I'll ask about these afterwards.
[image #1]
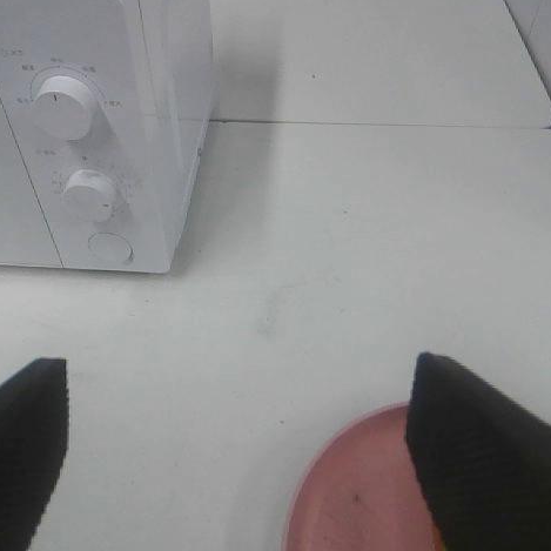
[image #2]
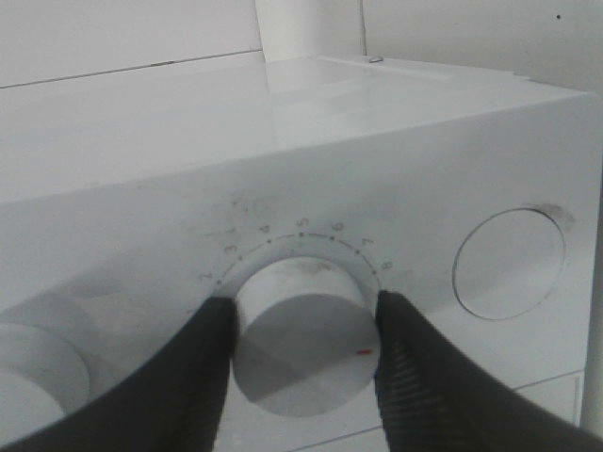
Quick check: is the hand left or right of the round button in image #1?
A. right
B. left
A.
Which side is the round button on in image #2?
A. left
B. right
B.
